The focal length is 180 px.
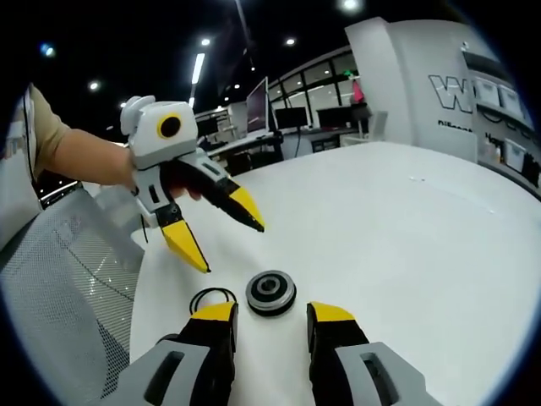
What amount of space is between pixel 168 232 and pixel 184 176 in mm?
84

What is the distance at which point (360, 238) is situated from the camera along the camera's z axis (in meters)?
0.199

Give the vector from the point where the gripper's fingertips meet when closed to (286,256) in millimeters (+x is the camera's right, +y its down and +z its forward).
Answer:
(12, -14, 73)

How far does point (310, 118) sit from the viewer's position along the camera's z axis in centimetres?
329.6

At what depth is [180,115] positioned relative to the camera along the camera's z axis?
0.143 metres

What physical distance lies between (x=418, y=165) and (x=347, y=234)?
17.91 inches

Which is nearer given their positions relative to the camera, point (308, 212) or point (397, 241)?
point (397, 241)

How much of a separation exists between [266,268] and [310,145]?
1.894 meters

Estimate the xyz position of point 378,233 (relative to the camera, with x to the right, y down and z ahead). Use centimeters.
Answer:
(13.5, 2.4, 19.9)

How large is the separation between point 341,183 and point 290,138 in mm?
1700

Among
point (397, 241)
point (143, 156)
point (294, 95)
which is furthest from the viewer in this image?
point (294, 95)

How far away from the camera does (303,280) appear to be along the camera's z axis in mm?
163

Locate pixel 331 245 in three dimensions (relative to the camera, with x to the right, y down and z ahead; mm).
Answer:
(69, 37, 200)

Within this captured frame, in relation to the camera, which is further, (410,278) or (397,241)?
(397,241)

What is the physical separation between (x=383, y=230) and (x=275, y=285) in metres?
0.158

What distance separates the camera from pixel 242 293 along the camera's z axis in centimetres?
16.1

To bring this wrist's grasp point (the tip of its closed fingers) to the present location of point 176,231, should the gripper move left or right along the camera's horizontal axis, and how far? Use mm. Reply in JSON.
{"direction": "left", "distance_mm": 82}

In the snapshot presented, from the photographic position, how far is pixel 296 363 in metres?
0.092

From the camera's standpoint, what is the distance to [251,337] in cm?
11.7

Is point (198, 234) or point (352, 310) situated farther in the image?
point (198, 234)

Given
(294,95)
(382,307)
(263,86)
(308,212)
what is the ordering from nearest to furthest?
(382,307) → (308,212) → (263,86) → (294,95)

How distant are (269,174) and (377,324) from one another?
0.482 m

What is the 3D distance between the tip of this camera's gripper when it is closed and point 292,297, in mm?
15

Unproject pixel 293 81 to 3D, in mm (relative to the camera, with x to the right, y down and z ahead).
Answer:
(468, -2947, 3150)

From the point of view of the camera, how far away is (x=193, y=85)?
97.99 inches

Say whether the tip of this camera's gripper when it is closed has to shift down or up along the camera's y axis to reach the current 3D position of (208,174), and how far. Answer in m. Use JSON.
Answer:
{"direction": "up", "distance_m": 0.103}

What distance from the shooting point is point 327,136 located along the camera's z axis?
181.7cm
